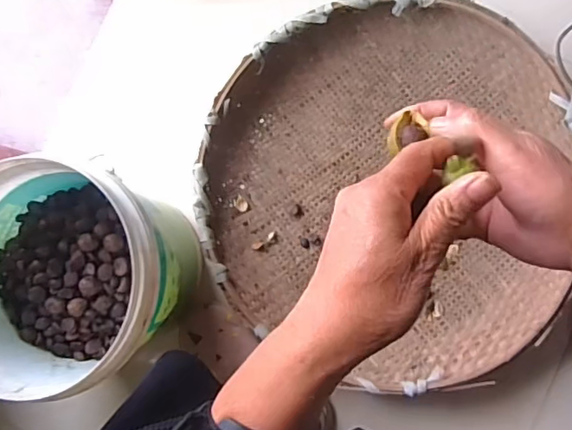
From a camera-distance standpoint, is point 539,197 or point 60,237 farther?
point 60,237

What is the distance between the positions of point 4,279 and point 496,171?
0.640 meters

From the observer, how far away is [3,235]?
0.703 m

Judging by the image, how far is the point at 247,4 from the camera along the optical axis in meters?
0.844

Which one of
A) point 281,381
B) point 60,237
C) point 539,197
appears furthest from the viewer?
point 60,237

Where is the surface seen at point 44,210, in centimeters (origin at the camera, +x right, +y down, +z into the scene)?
(-30.9, -0.7, 71.0)

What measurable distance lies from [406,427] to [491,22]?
548mm

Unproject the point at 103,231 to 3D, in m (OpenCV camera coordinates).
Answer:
(-0.227, 0.019, 0.689)

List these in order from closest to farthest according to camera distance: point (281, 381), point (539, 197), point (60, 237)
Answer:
point (281, 381), point (539, 197), point (60, 237)

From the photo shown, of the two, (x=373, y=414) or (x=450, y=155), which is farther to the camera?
(x=373, y=414)

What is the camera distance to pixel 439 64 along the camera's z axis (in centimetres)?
72.3

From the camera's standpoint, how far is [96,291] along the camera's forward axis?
0.684 meters

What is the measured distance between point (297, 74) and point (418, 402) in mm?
481

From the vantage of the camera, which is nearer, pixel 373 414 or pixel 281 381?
pixel 281 381

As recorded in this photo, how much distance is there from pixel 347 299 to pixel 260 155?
1.725ft

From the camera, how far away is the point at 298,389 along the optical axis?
0.258 meters

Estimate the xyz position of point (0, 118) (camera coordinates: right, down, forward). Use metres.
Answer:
(-0.466, -0.159, 0.903)

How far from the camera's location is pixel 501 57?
68.9 cm

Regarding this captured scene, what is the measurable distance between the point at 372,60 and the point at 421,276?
537mm

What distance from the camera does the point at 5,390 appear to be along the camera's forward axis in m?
0.588

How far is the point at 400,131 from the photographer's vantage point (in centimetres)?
34.0

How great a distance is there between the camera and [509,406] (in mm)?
697

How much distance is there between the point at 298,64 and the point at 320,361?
564 mm
